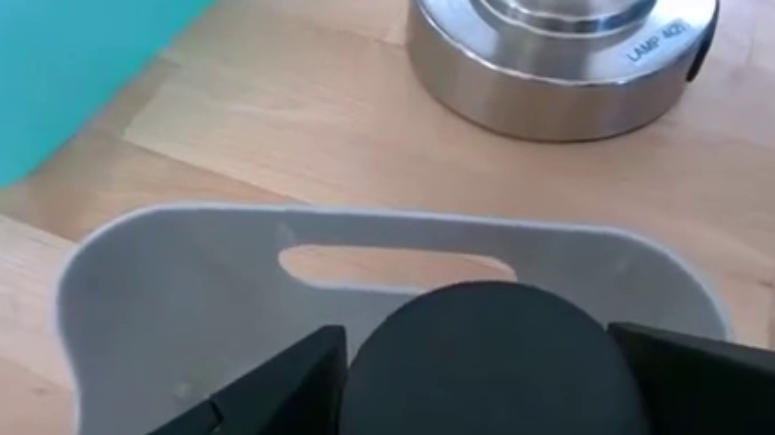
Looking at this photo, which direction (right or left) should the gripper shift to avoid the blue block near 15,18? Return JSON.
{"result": "right"}
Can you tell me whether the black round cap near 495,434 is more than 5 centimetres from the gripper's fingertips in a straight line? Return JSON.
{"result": false}
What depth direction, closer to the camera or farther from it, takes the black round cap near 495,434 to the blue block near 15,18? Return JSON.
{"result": "farther"}
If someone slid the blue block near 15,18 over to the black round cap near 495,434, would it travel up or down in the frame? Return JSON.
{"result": "down"}
